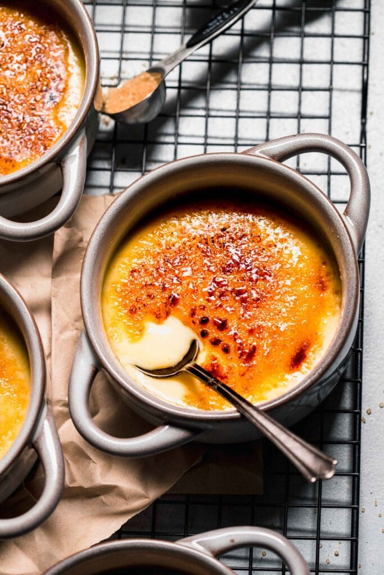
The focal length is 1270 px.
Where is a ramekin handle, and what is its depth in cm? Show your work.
Pixel: (94, 432)
Endpoints: (70, 376), (161, 452)
Span in the image = √((161 - 70)² + (452 - 376)²) = 119 px
Real span ≈ 4.3 cm
Depth = focal length · real span / span in the image = 1270 · 4.3 / 119 = 45.9 cm
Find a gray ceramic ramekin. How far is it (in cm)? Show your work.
Pixel: (257, 188)
Endpoints: (98, 446), (333, 138)
Span in the image = √((333 - 98)² + (446 - 138)²) = 387 px
Real span ≈ 14.6 cm
Depth = focal length · real span / span in the image = 1270 · 14.6 / 387 = 47.9 cm
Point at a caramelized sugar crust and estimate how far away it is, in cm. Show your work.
Pixel: (231, 293)
Endpoints: (117, 254), (333, 328)
Span in the image = √((333 - 117)² + (328 - 254)²) = 228 px
Real span ≈ 8.9 cm
Depth = focal length · real span / span in the image = 1270 · 8.9 / 228 = 49.6 cm
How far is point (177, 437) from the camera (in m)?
0.46
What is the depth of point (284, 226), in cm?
50.3
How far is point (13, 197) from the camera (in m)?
0.51
